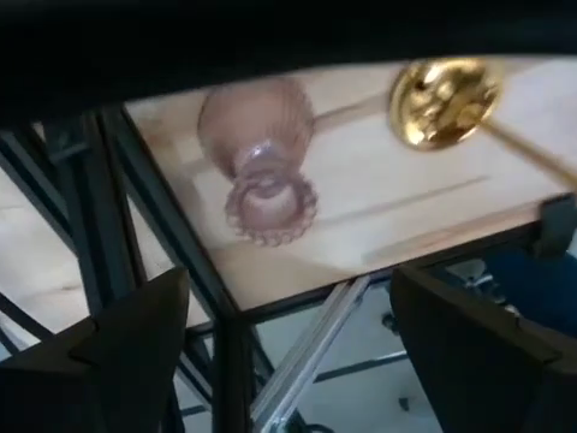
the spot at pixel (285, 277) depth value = 33.4 cm
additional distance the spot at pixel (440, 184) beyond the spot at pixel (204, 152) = 4.8 cm
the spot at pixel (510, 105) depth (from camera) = 26.8 cm
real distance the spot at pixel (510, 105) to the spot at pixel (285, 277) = 20.5 cm
